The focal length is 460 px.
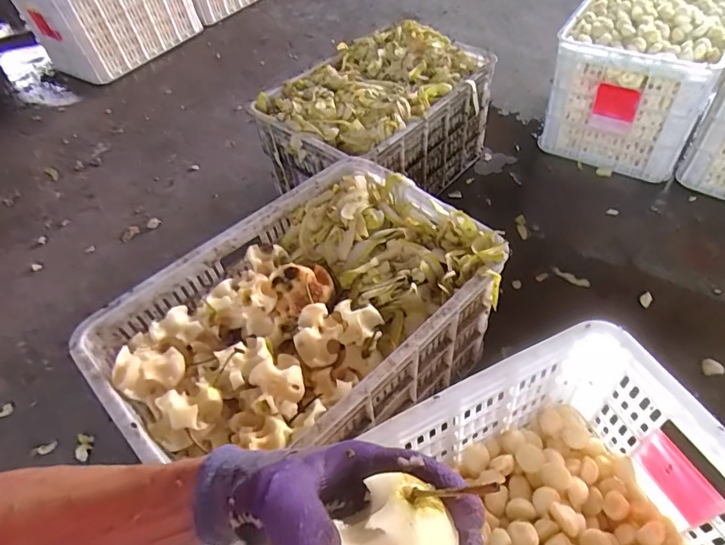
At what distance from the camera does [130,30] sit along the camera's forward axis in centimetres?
173.1

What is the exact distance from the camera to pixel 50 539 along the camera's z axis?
288mm

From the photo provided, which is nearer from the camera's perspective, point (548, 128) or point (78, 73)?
point (548, 128)

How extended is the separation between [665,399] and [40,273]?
1.279 metres

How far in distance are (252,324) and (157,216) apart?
26.63 inches

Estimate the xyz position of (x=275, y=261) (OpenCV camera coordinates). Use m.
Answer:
(-0.140, -0.018, 0.768)

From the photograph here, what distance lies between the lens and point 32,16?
5.407 feet

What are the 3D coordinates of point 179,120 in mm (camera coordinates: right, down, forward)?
(-580, -487, 1509)

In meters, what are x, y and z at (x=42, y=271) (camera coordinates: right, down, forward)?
(-0.747, -0.003, 1.142)

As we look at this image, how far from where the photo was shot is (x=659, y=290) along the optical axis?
3.002 ft

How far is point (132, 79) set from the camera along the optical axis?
1.765 metres

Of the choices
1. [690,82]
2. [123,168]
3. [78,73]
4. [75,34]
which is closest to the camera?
[690,82]

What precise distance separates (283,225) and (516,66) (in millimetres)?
1167

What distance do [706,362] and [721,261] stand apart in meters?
0.301

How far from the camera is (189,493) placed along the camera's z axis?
0.952 feet

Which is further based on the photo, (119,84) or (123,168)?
(119,84)

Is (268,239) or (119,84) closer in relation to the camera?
(268,239)

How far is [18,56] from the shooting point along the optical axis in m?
1.926

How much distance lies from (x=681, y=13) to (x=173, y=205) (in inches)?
52.56

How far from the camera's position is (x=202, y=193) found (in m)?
1.270

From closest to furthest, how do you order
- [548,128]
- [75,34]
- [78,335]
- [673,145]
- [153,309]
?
1. [78,335]
2. [153,309]
3. [673,145]
4. [548,128]
5. [75,34]

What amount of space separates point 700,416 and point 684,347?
0.445m

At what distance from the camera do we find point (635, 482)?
594 mm
